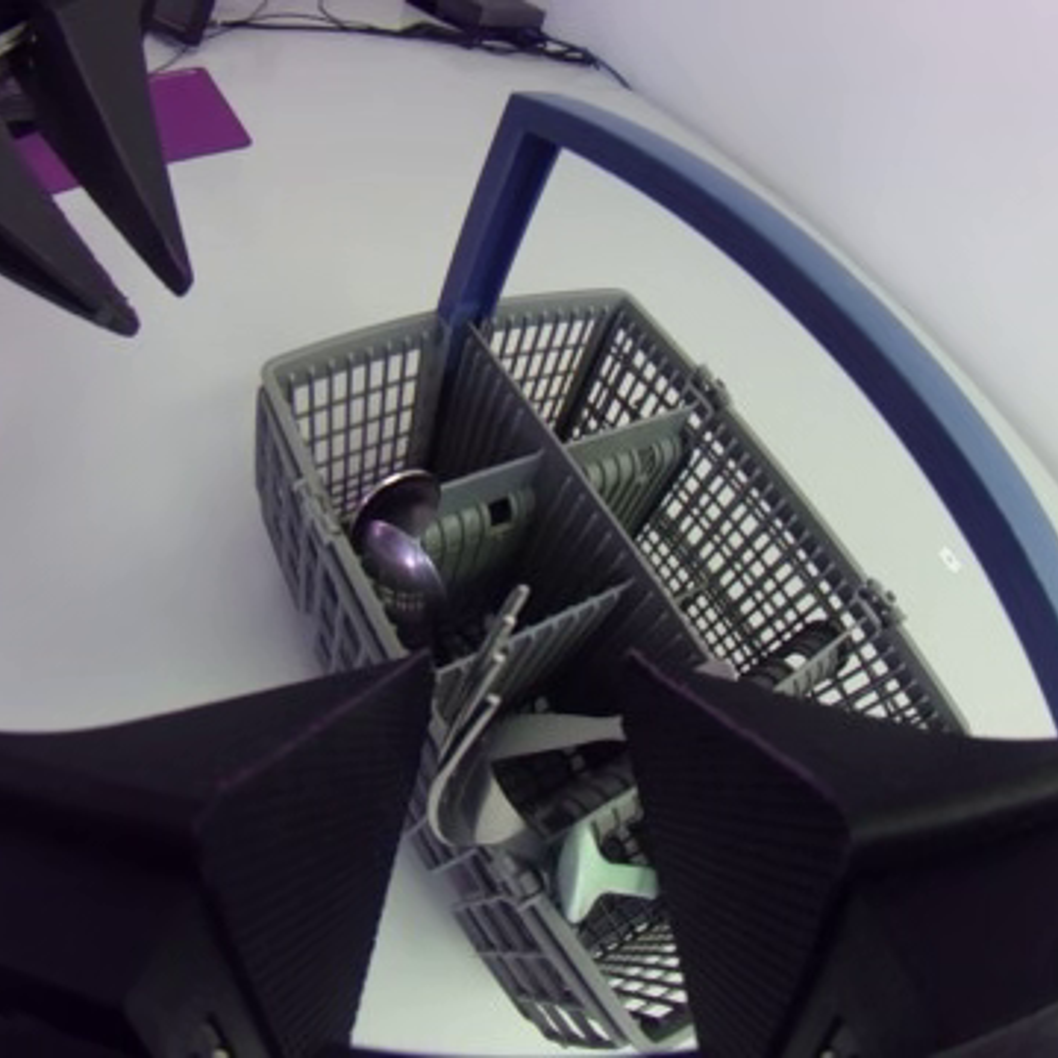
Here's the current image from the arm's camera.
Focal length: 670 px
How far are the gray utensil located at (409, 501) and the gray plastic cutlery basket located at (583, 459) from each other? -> They're about 77 mm apart.
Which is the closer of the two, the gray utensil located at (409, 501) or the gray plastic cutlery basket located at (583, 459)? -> That would be the gray utensil.
